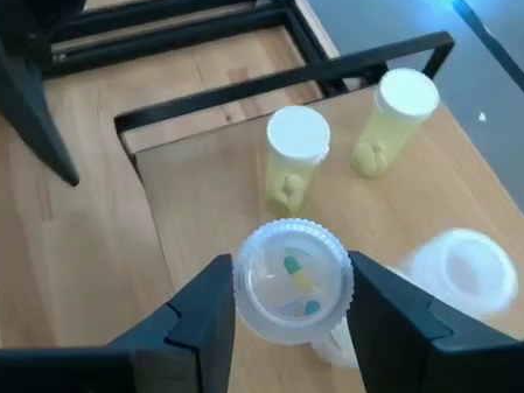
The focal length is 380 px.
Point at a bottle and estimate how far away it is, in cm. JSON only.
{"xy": [406, 95], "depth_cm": 16.7}
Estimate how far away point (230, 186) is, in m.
0.214
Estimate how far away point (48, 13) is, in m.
0.152
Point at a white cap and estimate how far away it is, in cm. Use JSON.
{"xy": [298, 130], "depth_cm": 15.9}
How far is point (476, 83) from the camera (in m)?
1.625
